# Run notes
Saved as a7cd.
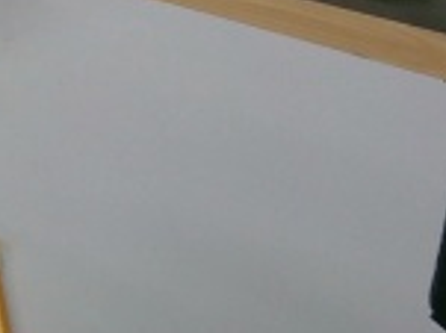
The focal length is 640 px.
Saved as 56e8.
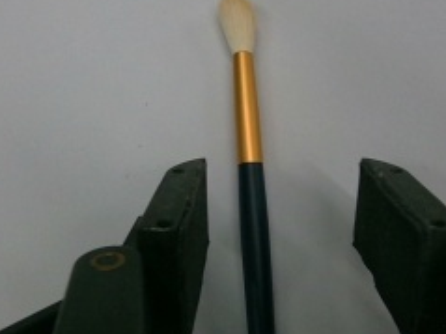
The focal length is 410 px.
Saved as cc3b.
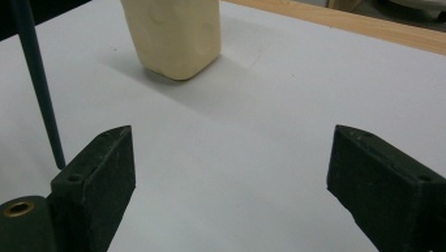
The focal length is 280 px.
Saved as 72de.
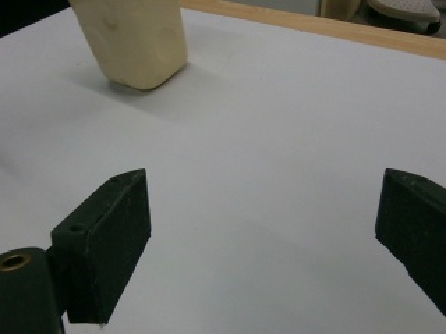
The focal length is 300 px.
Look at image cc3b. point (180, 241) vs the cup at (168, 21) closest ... Point (180, 241)
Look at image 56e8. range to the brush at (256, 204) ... 111 millimetres
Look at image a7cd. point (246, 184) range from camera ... 312 millimetres
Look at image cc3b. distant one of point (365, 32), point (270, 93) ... Point (365, 32)
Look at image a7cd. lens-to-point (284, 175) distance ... 320 millimetres
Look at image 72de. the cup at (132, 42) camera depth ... 283 millimetres
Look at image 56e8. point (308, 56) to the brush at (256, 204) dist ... 51 millimetres
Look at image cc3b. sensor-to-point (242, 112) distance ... 276 millimetres
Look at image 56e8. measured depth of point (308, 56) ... 126 millimetres
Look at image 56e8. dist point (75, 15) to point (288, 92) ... 73 millimetres
